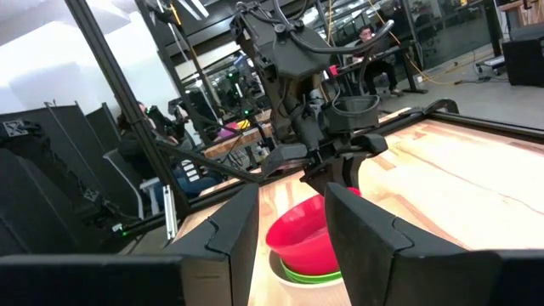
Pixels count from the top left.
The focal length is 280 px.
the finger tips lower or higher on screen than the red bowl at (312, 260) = higher
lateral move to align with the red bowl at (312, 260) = 2.9 cm to the right
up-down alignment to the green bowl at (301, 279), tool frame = 15.8 cm down
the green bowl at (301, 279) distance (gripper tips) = 19.6 cm
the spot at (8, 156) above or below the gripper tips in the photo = above
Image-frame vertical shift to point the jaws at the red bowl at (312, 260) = down
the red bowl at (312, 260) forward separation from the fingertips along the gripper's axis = 11.6 cm
